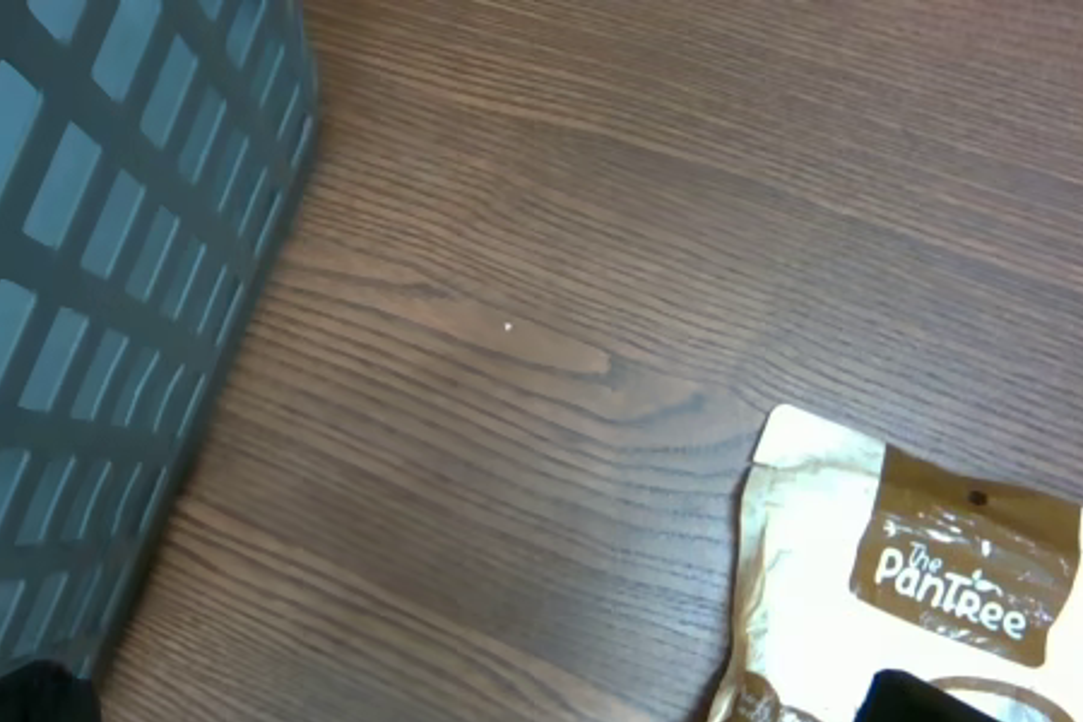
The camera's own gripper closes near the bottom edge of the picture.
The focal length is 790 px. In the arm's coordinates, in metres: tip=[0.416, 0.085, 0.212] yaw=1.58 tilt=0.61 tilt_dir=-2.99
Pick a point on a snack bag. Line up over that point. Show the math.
Snack bag: pixel (930, 573)
Spot straight below the gripper: (507, 599)
Gap right in the image: about 0.150 m
Gap up in the image: about 0.013 m
Image right, in the arm's axes = (cos(yaw), sin(yaw)) = (cos(1.58), sin(1.58)) = (-0.009, 1.000)
Image up, in the arm's axes = (-sin(yaw), cos(yaw)) = (-1.000, -0.009)
Move = gap right * image right + gap up * image up = 0.150 * (-0.009, 1.000) + 0.013 * (-1.000, -0.009) = (-0.014, 0.150) m
New position = tip + move = (0.416, 0.085) + (-0.014, 0.150) = (0.402, 0.235) m
Length of the move = sqrt((-0.014)^2 + 0.150^2) = 0.151 m
Lined up before the move (within 0.02 m)? 0.151 >= 0.02, so no
